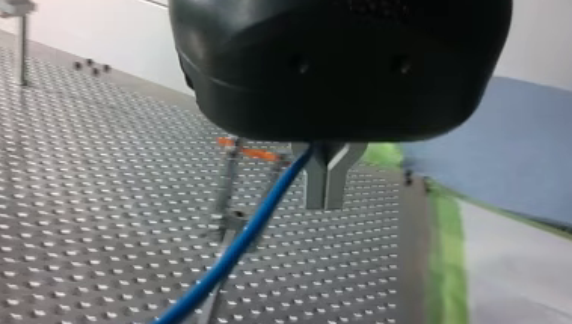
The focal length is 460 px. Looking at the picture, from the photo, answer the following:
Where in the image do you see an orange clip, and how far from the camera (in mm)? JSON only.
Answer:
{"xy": [260, 155], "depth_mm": 596}

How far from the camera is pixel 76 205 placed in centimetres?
41.1

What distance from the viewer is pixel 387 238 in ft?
1.659

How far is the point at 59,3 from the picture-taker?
47.38 inches

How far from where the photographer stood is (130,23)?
1.192m

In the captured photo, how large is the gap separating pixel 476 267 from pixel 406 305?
0.139 meters

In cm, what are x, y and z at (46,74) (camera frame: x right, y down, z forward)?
(-33.6, -12.2, 65.2)

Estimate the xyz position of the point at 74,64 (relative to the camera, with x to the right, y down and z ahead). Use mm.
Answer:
(-327, -152, 721)

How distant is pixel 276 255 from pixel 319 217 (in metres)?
0.094

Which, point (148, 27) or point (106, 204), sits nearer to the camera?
point (106, 204)

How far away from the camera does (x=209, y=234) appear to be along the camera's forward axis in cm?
42.6

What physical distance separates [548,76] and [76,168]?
3.845ft

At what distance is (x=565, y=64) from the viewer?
3.886 ft

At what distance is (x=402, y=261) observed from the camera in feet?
1.549

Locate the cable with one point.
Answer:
[246,235]

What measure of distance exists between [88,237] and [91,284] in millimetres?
55

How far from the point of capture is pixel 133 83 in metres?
0.713

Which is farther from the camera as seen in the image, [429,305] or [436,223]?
[436,223]

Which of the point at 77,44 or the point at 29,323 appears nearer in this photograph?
the point at 29,323
